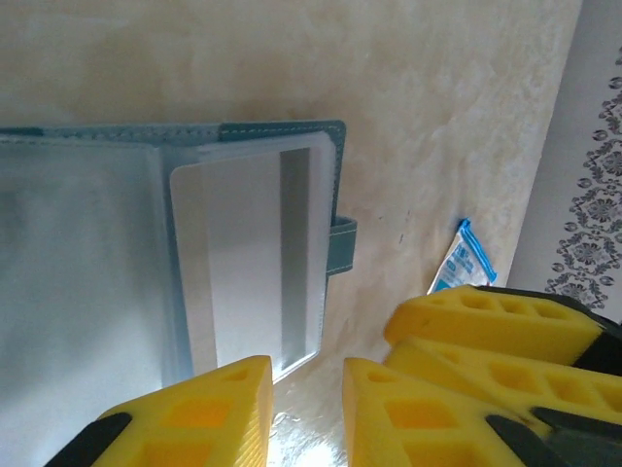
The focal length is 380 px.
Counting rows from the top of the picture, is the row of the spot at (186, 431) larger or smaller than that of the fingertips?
larger
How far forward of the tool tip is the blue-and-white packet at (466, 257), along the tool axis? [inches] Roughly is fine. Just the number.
8
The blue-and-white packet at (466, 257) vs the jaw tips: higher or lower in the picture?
higher
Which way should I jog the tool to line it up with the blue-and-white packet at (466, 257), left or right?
right
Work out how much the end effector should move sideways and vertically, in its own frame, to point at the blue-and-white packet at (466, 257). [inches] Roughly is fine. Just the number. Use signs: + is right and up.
[5, -3]
